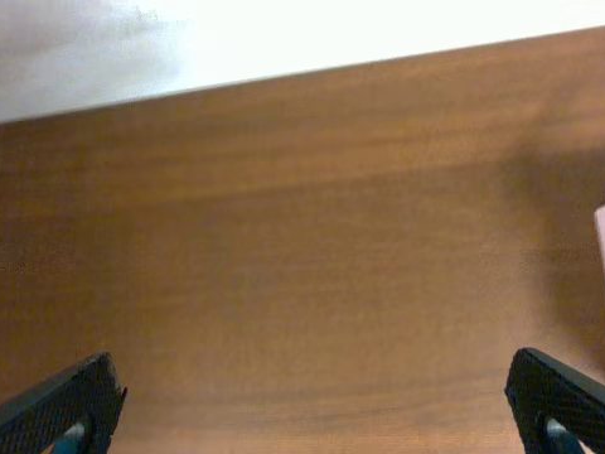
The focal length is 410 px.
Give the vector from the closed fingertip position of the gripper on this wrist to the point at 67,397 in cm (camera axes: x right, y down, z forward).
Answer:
(-4.7, -0.2, -1.7)

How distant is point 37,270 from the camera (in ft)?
1.767

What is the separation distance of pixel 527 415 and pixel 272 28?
45.3cm

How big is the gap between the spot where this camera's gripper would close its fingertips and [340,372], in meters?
0.366

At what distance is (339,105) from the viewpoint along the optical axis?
50.3 centimetres

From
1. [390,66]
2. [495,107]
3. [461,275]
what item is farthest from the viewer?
[390,66]

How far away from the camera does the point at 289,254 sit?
0.476 metres

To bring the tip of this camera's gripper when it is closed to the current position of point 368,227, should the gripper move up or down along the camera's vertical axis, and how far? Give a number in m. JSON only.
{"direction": "up", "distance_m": 0.033}

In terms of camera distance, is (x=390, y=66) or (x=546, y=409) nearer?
(x=546, y=409)

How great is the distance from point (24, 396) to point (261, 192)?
43.2 cm

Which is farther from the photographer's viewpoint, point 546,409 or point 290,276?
point 290,276

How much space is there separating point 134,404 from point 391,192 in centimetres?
38.4

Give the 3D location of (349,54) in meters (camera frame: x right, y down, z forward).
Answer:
(0.058, -0.211, 0.499)

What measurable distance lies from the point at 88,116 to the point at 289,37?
12.09 inches

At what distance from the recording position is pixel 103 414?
0.090 metres

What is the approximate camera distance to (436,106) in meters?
0.478

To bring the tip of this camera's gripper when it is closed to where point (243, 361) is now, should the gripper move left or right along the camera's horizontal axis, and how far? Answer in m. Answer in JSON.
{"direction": "left", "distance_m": 0.068}

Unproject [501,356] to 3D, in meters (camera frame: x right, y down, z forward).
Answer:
(0.204, 0.133, 0.410)

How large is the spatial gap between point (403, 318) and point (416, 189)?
145 millimetres

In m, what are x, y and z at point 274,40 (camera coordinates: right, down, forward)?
(-0.032, -0.213, 0.469)

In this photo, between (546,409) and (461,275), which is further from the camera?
(461,275)

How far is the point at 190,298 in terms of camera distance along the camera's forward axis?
0.489 meters

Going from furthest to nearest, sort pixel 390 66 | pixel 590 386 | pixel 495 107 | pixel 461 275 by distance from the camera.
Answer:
pixel 390 66, pixel 495 107, pixel 461 275, pixel 590 386

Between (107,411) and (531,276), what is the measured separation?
0.434m

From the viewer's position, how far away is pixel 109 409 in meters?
0.093

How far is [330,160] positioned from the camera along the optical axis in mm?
490

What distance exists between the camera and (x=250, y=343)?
46.4 centimetres
